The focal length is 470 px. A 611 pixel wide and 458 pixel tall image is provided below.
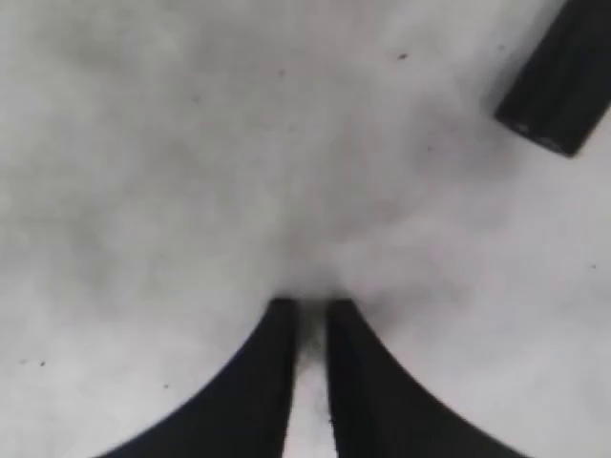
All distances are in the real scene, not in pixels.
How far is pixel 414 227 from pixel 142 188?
0.065m

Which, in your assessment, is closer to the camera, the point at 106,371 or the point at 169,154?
the point at 169,154

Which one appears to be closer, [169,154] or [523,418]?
[169,154]

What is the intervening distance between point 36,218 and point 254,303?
0.181 feet

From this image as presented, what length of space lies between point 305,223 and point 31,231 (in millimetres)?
64

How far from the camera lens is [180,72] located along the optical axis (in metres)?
0.100

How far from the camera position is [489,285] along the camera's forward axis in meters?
0.120

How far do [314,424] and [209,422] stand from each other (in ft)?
0.255

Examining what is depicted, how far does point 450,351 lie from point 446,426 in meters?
0.064

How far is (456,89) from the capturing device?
102 mm

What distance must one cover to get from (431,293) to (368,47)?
0.205 ft

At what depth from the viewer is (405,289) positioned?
0.120 metres

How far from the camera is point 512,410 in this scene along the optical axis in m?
0.136

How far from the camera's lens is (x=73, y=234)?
0.369 ft

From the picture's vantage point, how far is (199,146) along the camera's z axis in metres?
0.106

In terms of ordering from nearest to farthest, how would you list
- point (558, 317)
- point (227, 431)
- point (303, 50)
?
1. point (227, 431)
2. point (303, 50)
3. point (558, 317)

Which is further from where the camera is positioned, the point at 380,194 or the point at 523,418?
the point at 523,418

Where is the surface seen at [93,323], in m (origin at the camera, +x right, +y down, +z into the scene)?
(-0.054, 0.030, 0.121)

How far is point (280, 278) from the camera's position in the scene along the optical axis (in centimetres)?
11.8

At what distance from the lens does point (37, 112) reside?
102mm

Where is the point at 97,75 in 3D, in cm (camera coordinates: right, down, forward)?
(-4.4, -2.8, 10.0)

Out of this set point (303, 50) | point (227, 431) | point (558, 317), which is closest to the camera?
point (227, 431)

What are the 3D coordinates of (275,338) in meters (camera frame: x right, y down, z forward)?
(-0.006, 0.026, 0.094)
